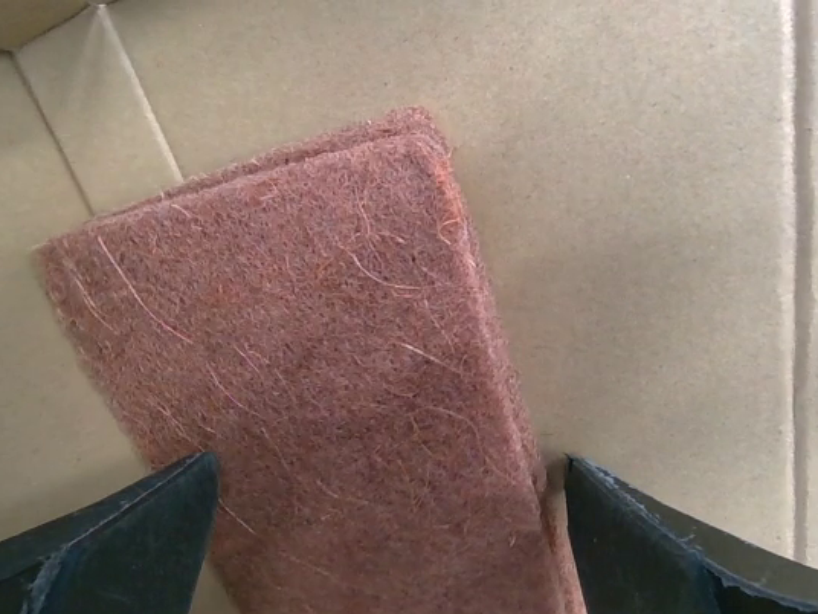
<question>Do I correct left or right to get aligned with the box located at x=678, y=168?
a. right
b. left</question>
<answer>a.</answer>
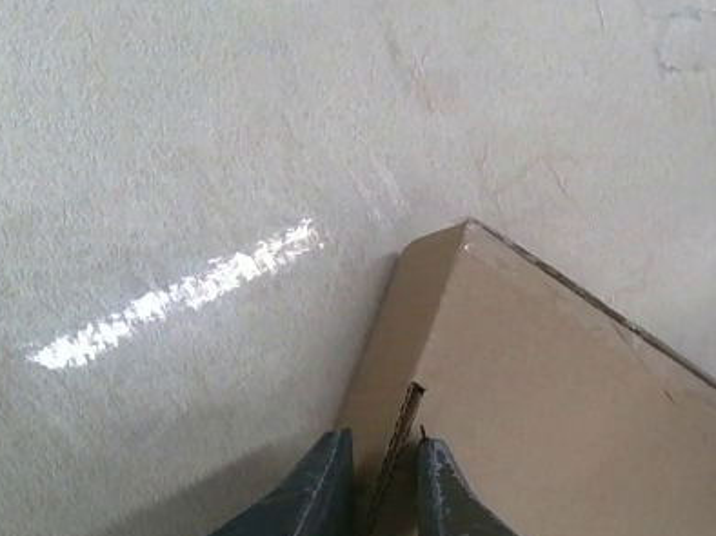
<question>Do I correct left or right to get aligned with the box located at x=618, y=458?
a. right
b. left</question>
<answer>a.</answer>
